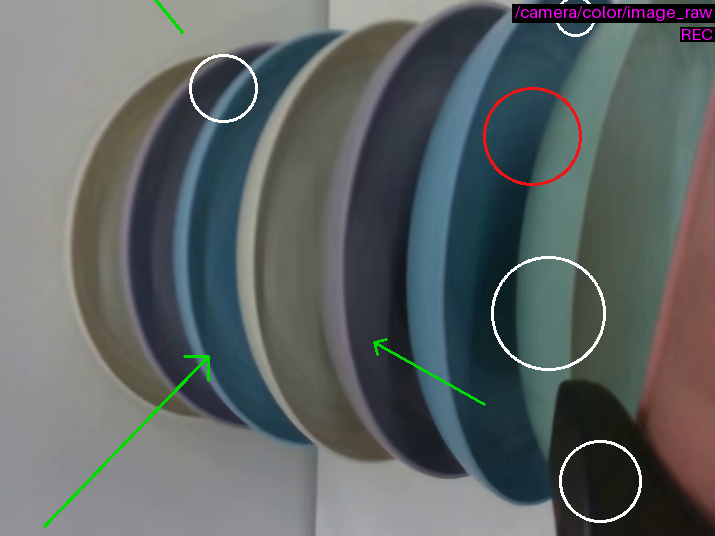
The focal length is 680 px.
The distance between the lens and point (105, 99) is 0.36 m.
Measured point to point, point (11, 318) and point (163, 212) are 0.12 m apart.
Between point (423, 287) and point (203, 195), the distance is 0.11 m.
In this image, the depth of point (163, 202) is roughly 0.30 m.
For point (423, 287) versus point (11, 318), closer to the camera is point (423, 287).
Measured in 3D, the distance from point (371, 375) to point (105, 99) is 0.23 m.
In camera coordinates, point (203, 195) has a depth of 0.27 m.
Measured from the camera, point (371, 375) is 0.23 m away.
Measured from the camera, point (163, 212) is 0.30 m away.
